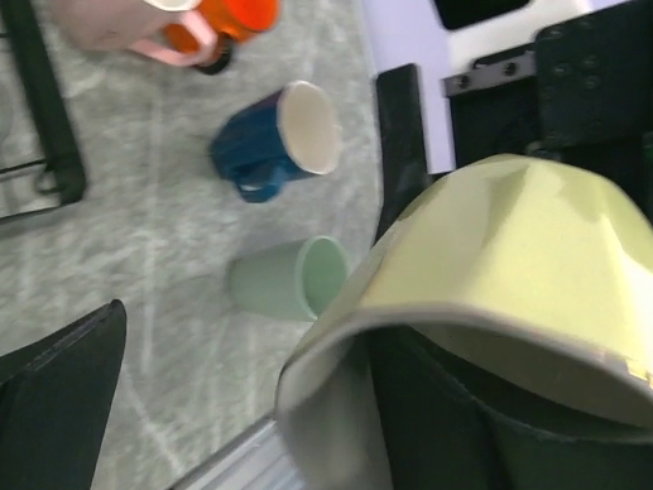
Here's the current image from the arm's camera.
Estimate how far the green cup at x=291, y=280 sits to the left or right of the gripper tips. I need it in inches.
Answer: 1in to the right
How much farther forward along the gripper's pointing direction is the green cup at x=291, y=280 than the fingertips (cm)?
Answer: about 17cm
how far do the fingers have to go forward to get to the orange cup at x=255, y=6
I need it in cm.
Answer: about 40cm
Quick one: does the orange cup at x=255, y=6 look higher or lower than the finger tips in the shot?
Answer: higher
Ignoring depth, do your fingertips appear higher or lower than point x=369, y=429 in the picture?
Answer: higher
